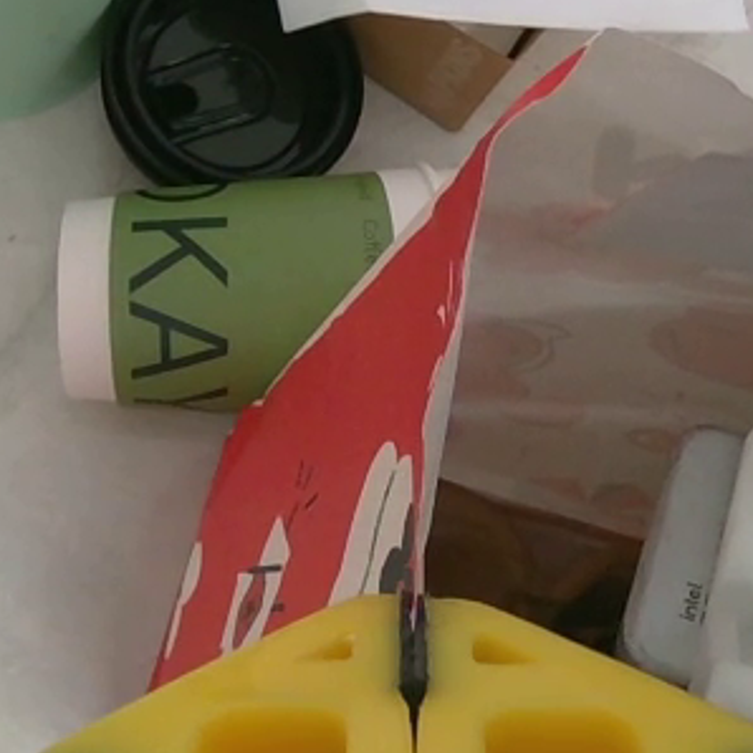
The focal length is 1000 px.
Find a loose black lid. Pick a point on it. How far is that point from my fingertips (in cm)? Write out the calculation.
Where the fingertips would meet: pixel (418, 656), depth ≈ 9.3 cm
Loose black lid: pixel (231, 64), depth ≈ 35.2 cm
Ahead = object depth - fingertip depth = 35.2 - 9.3 = 25.9 cm
Right of the fingertips ≈ -6.4 cm
Down from the fingertips ≈ -11.2 cm
Total distance = sqrt(ahead^2 + right^2 + down^2) = sqrt(25.9^2 + (-6.4)^2 + (-11.2)^2) = 28.9 cm
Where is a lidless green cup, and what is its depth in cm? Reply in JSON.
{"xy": [236, 291], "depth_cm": 27.8}
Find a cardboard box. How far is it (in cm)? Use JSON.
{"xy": [425, 64], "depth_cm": 36.6}
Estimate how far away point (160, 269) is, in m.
0.28
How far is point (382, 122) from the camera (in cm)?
38.9
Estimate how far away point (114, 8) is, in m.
0.33
